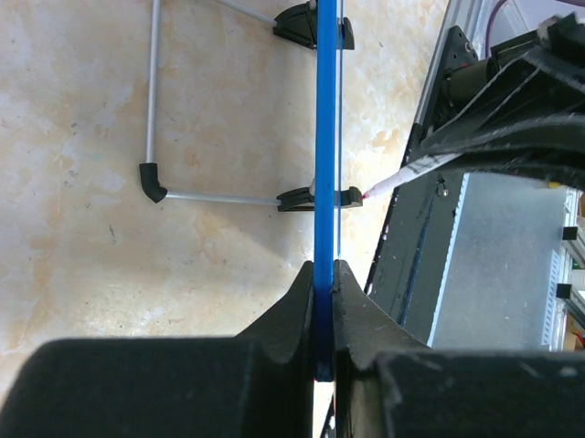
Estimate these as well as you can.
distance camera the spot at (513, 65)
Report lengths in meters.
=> 0.226m
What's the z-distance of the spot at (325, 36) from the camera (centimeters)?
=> 12.5cm
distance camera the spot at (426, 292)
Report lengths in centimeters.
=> 44.7cm
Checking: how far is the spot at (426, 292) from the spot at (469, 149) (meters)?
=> 0.255m
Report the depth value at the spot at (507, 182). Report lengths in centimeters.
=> 61.0cm
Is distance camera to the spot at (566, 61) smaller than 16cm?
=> Nope
